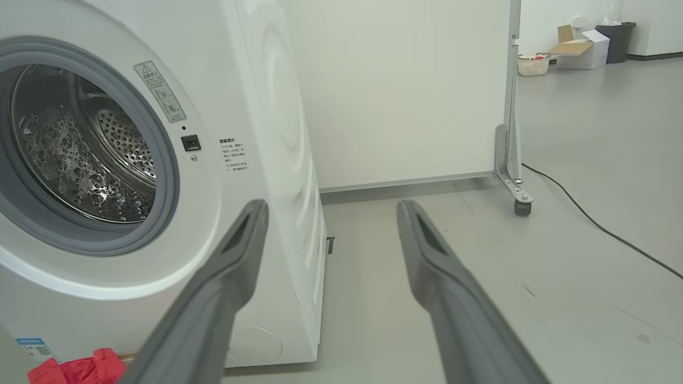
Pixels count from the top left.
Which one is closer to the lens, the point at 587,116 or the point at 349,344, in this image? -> point at 349,344
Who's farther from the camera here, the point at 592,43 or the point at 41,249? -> point at 592,43
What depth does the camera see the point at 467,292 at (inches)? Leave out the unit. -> 3.0
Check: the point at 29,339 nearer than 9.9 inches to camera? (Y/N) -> N
